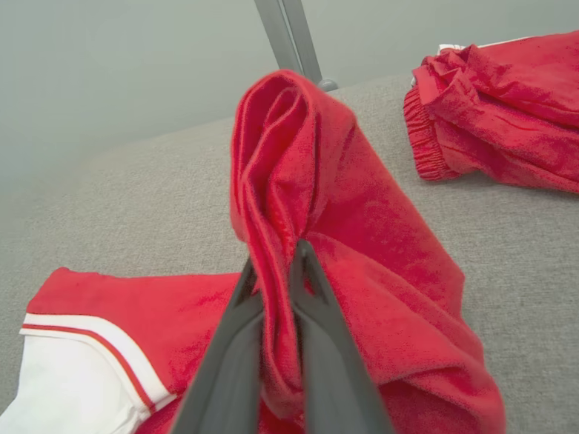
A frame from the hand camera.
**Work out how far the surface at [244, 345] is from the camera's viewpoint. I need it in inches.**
about 2.7 in

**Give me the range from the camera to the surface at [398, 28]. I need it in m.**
about 0.571 m

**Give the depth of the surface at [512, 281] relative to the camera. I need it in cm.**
about 19.1 cm

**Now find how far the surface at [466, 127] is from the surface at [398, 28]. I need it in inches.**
about 17.4 in

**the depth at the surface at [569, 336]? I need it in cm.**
about 16.8 cm

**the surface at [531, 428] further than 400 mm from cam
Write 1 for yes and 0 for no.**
0

